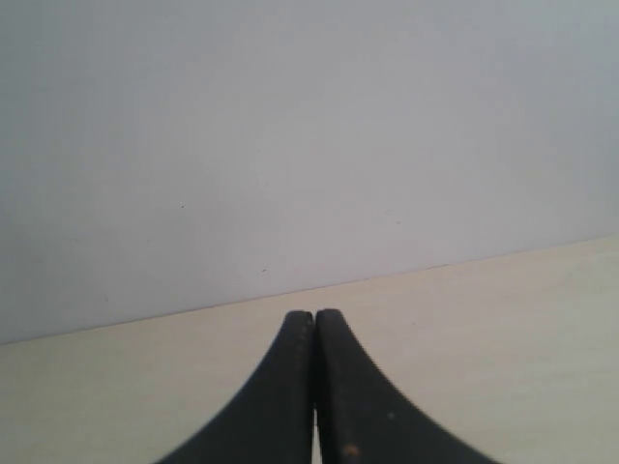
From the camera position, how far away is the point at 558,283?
1.878ft

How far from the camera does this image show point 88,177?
647 mm

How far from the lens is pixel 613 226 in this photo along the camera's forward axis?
0.669 meters

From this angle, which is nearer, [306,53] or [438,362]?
[438,362]

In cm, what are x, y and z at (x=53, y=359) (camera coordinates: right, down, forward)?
(-32.9, 18.9, 62.2)

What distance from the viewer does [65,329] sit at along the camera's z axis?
2.279ft

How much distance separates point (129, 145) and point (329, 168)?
10.61 inches

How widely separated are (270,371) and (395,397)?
2.3cm

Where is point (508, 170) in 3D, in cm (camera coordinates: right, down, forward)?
(27.3, -5.7, 65.6)

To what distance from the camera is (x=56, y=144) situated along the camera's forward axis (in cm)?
63.5

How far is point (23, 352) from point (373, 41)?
625 millimetres

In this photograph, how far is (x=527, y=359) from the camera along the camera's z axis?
44.9 cm

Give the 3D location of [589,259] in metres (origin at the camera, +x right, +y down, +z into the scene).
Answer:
(0.362, 0.061, 0.620)

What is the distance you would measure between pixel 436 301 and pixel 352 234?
5.91 inches

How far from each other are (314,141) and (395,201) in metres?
0.139

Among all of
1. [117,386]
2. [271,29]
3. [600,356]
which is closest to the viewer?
[600,356]

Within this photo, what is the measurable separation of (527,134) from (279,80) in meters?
0.340

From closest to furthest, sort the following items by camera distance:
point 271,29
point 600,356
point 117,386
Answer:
point 600,356 < point 117,386 < point 271,29

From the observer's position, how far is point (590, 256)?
628mm

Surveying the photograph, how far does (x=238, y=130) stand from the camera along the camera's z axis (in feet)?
2.095

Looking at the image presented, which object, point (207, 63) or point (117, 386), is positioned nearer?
point (117, 386)

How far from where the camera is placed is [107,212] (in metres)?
0.659

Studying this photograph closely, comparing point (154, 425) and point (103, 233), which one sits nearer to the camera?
point (154, 425)
